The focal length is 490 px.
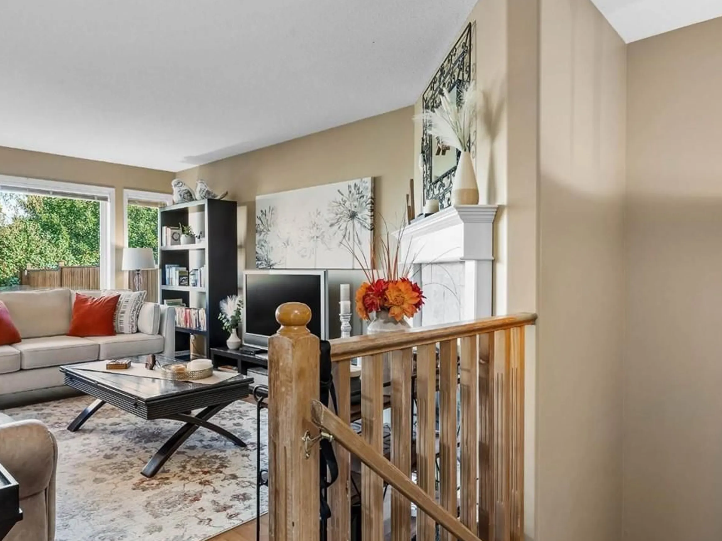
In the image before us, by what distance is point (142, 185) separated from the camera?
5.74m

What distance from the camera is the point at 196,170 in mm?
5845

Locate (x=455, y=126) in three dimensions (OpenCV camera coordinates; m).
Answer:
(0.41, -0.66, 2.32)

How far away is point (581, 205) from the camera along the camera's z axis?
217cm

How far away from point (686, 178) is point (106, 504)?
10.5 ft

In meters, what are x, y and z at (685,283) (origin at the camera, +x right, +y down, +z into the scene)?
(1.48, 0.06, 2.48)

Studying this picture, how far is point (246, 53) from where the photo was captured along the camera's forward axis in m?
2.76

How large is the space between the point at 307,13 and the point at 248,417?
2.83 meters

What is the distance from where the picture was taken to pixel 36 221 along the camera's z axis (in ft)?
16.2

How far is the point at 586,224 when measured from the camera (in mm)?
2221

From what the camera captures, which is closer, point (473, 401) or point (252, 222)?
point (473, 401)

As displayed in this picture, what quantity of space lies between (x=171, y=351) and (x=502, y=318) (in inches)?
163

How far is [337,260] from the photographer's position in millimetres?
4393

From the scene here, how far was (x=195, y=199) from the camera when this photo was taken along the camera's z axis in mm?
5444

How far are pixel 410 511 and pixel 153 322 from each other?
161 inches

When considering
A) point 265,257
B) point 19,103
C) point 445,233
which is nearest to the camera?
point 445,233

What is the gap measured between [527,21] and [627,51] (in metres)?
1.05

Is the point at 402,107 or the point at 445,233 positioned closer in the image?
the point at 445,233

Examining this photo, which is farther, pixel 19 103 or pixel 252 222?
pixel 252 222

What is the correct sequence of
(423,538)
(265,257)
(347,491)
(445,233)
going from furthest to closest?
(265,257), (445,233), (423,538), (347,491)

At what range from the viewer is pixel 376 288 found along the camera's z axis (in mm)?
2215

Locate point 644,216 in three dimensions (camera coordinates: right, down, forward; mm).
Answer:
(1352, -265, 2582)

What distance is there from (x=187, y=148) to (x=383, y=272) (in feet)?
8.41
